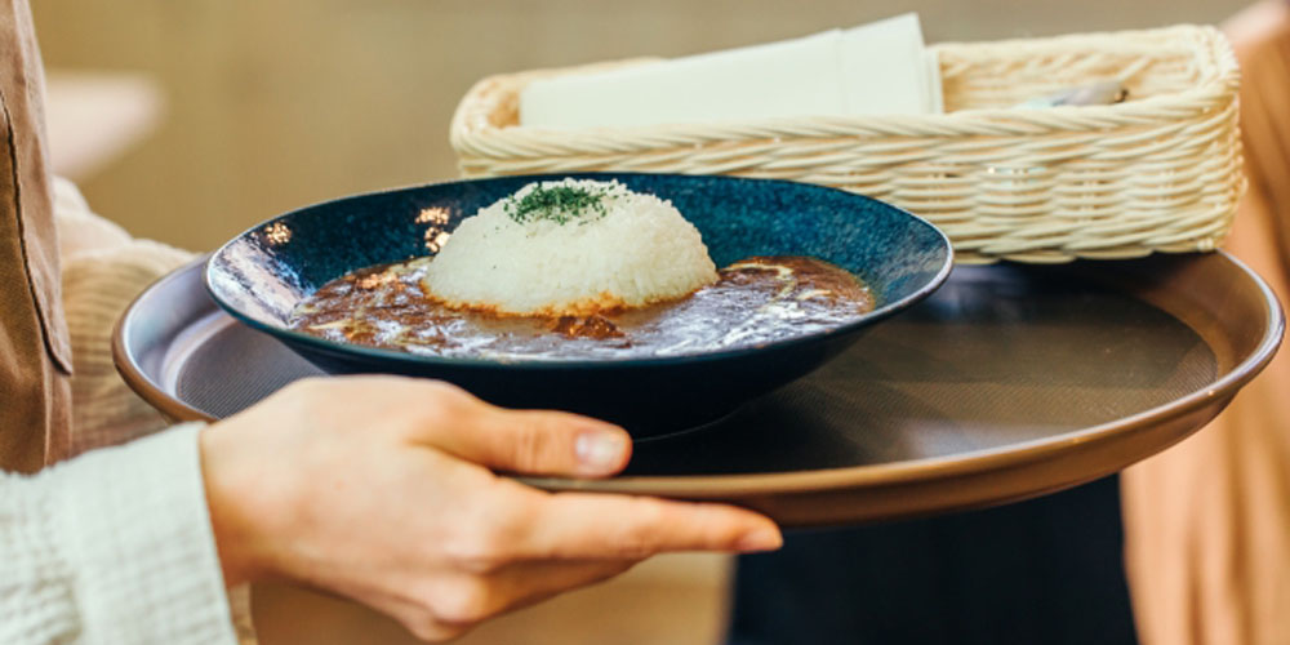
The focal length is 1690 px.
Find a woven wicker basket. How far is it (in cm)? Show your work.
Pixel: (961, 148)
Edge pixels: (452, 142), (1239, 148)
Size in pixels = √((1239 - 452)² + (148 - 142)²) = 787 px
Real size ≈ 27.4 cm
Distance from the camera = focal length × real size / size in pixels = 1690 × 27.4 / 787 = 58.8 cm
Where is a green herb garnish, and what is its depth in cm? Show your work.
Pixel: (557, 204)
Edge pixels: (503, 207), (604, 201)
Size in pixels = √((604 - 503)² + (207 - 201)²) = 101 px
Real size ≈ 3.3 cm
Distance from the camera = focal length × real size / size in pixels = 1690 × 3.3 / 101 = 55.2 cm
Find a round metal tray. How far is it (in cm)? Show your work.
Pixel: (881, 397)
Edge pixels: (150, 397), (1279, 343)
Size in pixels = √((1279 - 150)² + (397 - 343)²) = 1130 px
Real size ≈ 34.2 cm
Distance from the camera = focal length × real size / size in pixels = 1690 × 34.2 / 1130 = 51.1 cm
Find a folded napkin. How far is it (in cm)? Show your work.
Pixel: (752, 83)
Edge pixels: (520, 106), (934, 63)
Size in pixels = √((934 - 520)² + (106 - 63)²) = 416 px
Real size ≈ 16.5 cm
Distance from the camera = focal length × real size / size in pixels = 1690 × 16.5 / 416 = 67.0 cm
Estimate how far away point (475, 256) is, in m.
0.528
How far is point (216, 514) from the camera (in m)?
0.424
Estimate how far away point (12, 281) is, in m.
0.524
